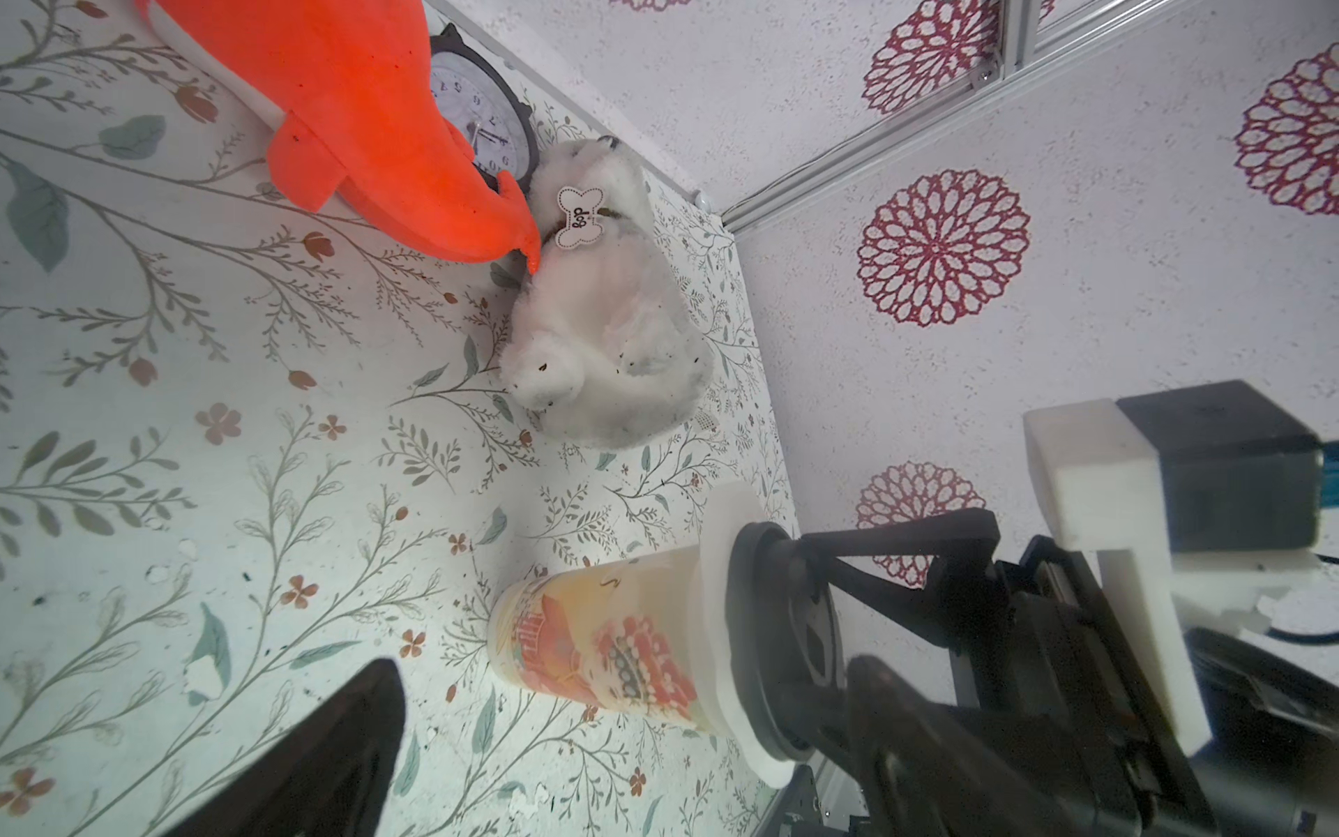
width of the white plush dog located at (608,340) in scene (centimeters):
11.2
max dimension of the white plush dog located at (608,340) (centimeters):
20.0
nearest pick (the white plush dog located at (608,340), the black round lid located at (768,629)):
black round lid
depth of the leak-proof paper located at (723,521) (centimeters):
20.8
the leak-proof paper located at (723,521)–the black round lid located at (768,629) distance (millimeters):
44
